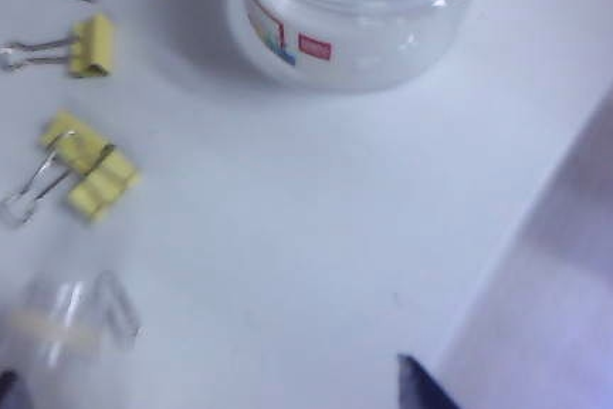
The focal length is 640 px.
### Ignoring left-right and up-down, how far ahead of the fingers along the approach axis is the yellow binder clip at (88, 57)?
Roughly 19.0 centimeters.

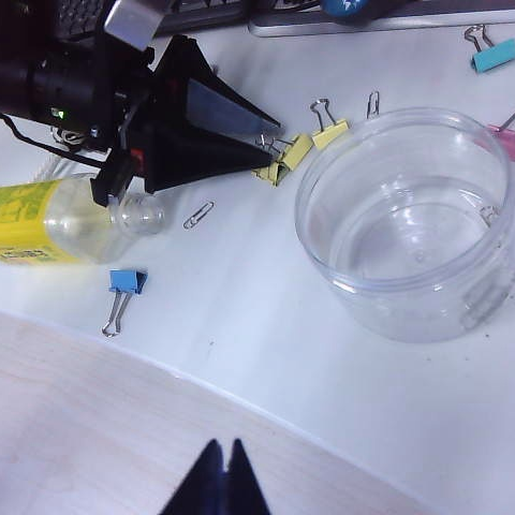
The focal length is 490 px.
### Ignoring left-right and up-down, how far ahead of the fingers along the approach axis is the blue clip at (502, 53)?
Roughly 26.8 centimeters.

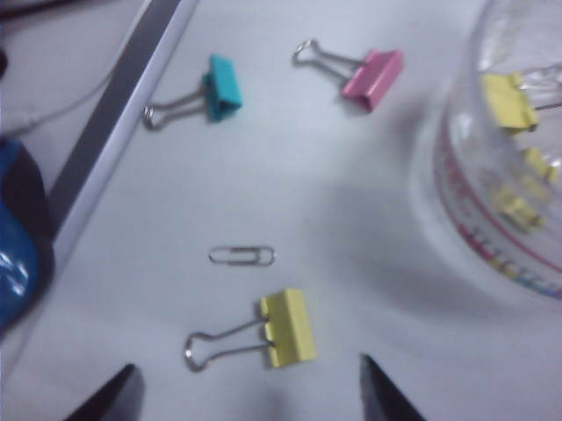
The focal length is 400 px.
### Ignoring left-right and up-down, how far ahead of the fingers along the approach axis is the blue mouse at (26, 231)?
Roughly 6.6 centimeters.

